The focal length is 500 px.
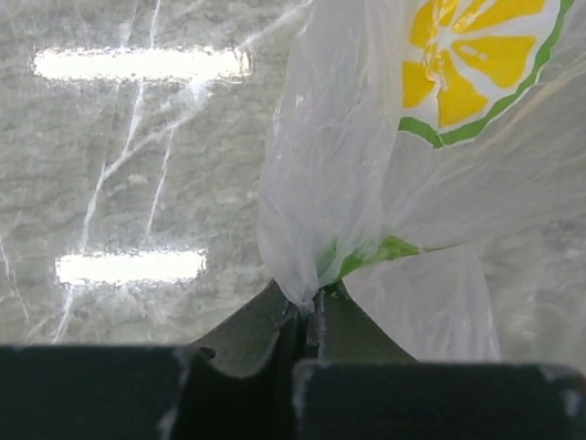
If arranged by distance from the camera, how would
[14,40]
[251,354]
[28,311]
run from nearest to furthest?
[251,354]
[14,40]
[28,311]

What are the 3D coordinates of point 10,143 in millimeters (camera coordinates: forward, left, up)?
(260, 140, 39)

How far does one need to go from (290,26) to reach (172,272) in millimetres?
143

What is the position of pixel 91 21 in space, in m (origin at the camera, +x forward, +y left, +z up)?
(0.250, 0.098, 0.098)

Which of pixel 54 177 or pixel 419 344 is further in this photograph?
pixel 419 344

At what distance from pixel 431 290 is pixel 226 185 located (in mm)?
134

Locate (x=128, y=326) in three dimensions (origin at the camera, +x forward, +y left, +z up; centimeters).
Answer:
(28.0, 8.8, -5.7)

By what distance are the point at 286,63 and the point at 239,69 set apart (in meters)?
0.03

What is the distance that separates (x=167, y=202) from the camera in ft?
0.88

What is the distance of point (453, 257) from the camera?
0.29m

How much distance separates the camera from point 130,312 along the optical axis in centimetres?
27.8

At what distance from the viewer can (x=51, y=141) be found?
0.854 feet

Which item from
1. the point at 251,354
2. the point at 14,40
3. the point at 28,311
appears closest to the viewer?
the point at 251,354

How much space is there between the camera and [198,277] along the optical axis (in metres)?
0.28

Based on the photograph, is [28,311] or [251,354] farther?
[28,311]

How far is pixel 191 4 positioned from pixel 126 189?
0.10 meters

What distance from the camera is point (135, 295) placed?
0.908 ft

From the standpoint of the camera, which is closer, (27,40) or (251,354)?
(251,354)

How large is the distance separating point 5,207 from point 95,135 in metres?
0.06

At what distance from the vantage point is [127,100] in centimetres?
25.8

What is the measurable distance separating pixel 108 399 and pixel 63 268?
0.26m

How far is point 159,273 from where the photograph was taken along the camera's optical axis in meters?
0.28

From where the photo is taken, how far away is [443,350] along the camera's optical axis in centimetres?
29.6
